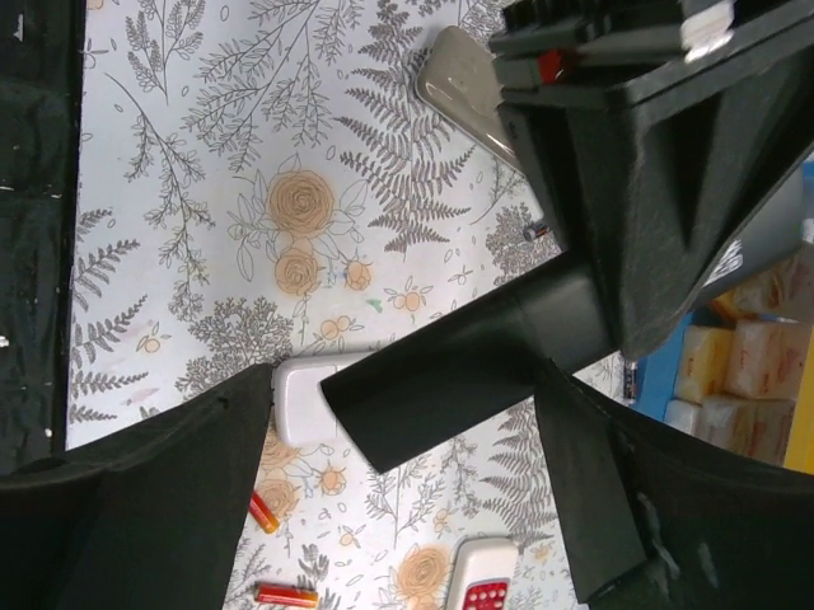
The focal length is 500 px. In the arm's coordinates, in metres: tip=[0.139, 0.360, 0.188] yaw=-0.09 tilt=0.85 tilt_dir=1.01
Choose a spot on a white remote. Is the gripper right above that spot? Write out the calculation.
White remote: pixel (487, 559)
Going straight down, the gripper lands at: (402, 374)
Offset right in the picture ≈ 0.154 m
Offset up in the picture ≈ -0.209 m
Picture right, in the arm's axes = (cos(yaw), sin(yaw)) = (cos(-0.09), sin(-0.09)) = (0.996, -0.090)
Picture up, in the arm's axes = (-sin(yaw), cos(yaw)) = (0.090, 0.996)
Move = offset right × picture right + offset up × picture up = 0.154 × (0.996, -0.090) + (-0.209) × (0.090, 0.996) = (0.135, -0.222) m
Goal = tip + move = (0.139, 0.360) + (0.135, -0.222) = (0.274, 0.138) m
Distance to move = √(0.135² + (-0.222)²) = 0.260 m
Lined up (within 0.02 m)? 0.260 ≥ 0.02, so no
